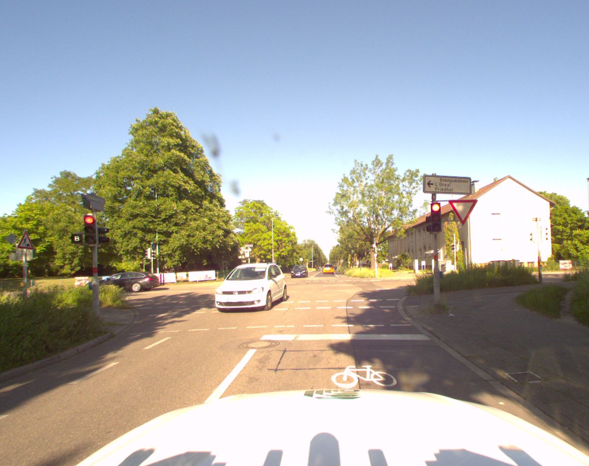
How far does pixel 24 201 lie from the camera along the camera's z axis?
42.5m

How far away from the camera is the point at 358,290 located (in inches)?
704

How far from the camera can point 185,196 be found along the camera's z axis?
32.8 m

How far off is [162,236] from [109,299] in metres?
17.4

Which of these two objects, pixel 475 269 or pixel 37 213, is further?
pixel 37 213

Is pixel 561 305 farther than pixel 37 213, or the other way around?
pixel 37 213

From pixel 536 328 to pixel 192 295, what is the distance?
661 inches

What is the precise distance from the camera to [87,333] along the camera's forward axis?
785cm

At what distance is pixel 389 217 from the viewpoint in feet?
115

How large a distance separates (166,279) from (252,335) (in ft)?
69.5

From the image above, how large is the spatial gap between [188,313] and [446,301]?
8549 millimetres

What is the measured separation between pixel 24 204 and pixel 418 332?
161 feet

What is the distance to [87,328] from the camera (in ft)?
25.7

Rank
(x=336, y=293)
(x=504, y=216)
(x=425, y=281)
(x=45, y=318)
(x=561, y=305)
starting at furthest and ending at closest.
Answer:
(x=504, y=216) > (x=336, y=293) > (x=425, y=281) > (x=561, y=305) > (x=45, y=318)

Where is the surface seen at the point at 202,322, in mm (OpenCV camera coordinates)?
(-2524, 2462, 9583)

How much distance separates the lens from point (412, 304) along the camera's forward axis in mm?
11053

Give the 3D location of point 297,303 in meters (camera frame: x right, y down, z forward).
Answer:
(0.14, 2.63, 12.76)

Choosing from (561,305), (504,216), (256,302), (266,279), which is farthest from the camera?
(504,216)

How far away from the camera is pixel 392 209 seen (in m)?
33.4

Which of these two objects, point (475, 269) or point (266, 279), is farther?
point (475, 269)

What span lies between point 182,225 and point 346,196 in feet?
54.9

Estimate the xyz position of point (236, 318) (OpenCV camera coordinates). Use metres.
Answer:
(-1.63, 2.43, 9.77)

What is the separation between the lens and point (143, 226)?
31.1 metres
